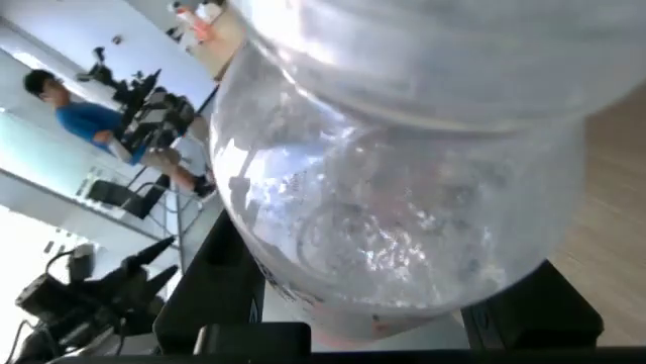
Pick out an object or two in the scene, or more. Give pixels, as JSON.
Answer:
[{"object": "bottle", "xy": [405, 202]}]

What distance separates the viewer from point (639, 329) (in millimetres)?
274
